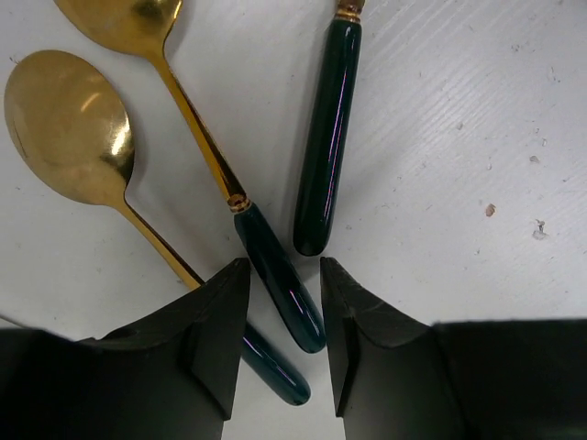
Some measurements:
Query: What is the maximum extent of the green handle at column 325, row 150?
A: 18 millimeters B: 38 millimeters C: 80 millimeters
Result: C
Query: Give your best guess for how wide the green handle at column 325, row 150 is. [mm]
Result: 12 millimeters
